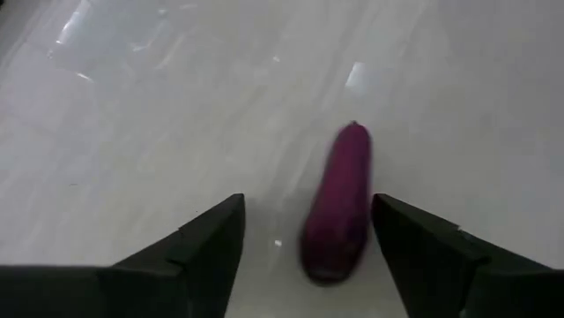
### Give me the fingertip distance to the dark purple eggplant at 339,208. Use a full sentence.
The separation between the fingertips and the dark purple eggplant at 339,208 measures 13 mm.

